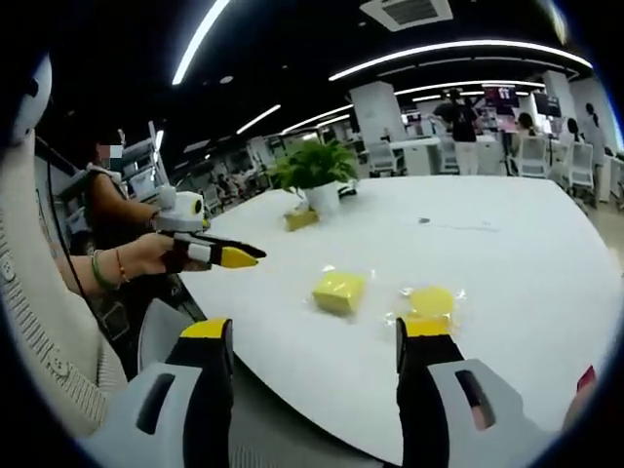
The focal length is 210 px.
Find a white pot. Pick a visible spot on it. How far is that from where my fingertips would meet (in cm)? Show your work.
Where the fingertips would meet: at (330, 315), depth ≈ 12.8 cm
White pot: at (324, 200), depth ≈ 84.7 cm
Ahead = object depth - fingertip depth = 84.7 - 12.8 = 71.9 cm
Right of the fingertips ≈ 3.2 cm
Down from the fingertips ≈ -18.2 cm
Straight-line distance = sqrt(ahead^2 + right^2 + down^2) = sqrt(71.9^2 + 3.2^2 + (-18.2)^2) = 74.2 cm
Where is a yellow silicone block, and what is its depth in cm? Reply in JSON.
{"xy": [336, 292], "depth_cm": 36.1}
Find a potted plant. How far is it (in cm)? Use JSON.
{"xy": [313, 171], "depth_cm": 75.8}
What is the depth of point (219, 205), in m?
4.90
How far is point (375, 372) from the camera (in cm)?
23.0
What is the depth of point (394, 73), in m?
4.15
